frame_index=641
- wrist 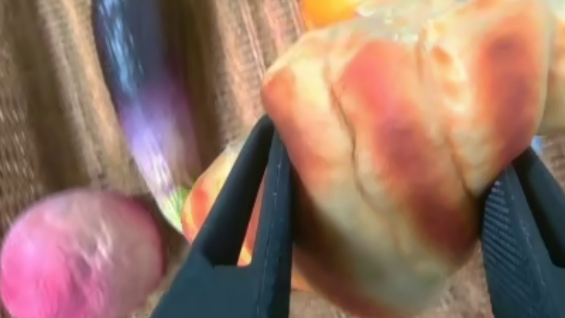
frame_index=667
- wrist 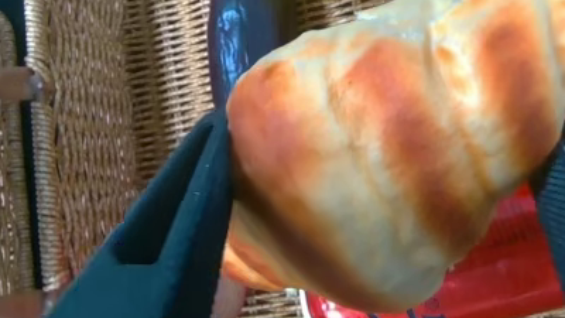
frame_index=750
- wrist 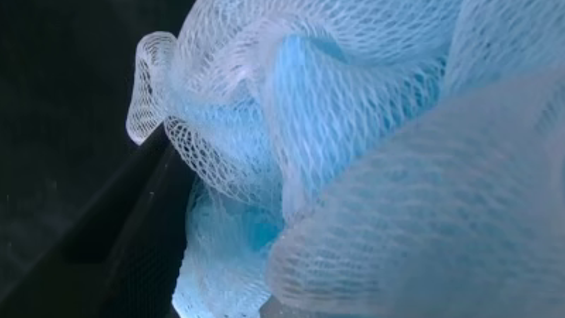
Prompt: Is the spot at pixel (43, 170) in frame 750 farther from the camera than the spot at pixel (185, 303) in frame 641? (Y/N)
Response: Y

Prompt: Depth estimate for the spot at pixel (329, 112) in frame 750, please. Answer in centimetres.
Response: 7.6 cm

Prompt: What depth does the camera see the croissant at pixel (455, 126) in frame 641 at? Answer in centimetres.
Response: 8.3 cm

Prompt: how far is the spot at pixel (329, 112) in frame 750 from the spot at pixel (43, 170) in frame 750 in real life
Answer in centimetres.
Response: 14.7 cm

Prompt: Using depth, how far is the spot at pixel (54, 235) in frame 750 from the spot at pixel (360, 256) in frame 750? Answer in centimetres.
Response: 18.8 cm

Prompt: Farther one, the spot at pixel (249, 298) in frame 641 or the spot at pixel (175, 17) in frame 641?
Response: the spot at pixel (175, 17) in frame 641

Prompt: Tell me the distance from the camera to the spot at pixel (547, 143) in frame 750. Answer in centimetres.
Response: 6.4 cm

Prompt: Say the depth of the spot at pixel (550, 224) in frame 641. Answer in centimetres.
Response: 7.8 cm

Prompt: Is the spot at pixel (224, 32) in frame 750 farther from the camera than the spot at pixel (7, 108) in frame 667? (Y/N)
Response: N

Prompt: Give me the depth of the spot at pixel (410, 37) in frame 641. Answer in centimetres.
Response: 8.4 cm

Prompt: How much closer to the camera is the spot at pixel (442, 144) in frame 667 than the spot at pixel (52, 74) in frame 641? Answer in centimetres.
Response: 21.4 cm

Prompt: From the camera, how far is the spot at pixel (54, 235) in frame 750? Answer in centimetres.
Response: 22.2 cm

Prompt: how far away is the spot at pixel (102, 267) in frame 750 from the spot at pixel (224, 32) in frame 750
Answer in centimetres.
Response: 4.4 cm

